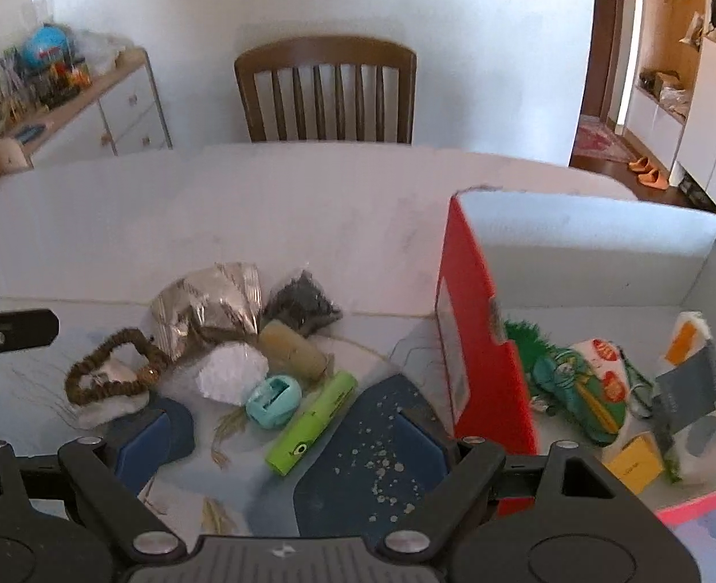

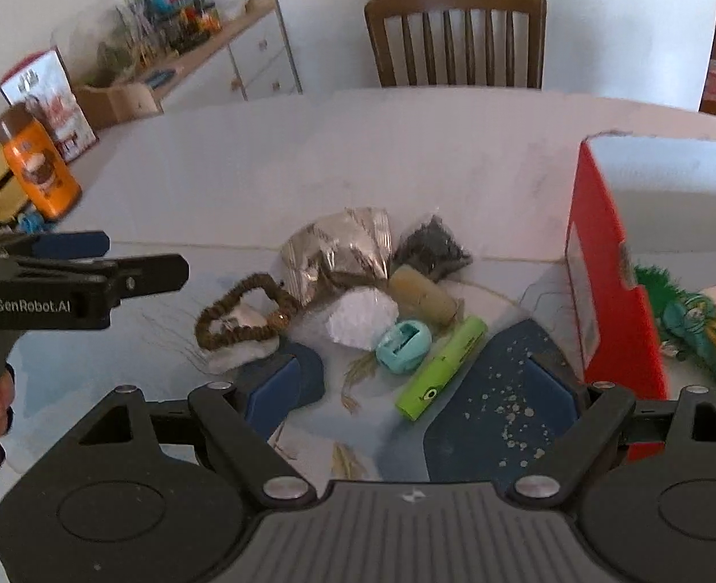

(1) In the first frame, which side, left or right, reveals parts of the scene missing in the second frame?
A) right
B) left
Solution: A)
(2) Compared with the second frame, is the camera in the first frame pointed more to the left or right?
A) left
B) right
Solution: B)
